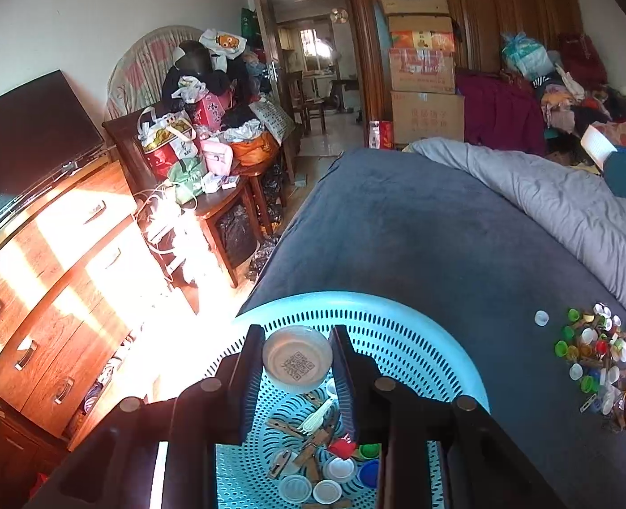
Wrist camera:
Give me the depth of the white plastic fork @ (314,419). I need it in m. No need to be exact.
0.32 m
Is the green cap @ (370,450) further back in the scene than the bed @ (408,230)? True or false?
False
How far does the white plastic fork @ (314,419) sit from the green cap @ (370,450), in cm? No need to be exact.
9 cm
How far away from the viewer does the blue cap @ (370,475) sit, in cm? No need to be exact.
24 cm
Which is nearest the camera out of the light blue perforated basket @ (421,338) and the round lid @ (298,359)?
The round lid
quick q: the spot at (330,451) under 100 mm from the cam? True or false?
False
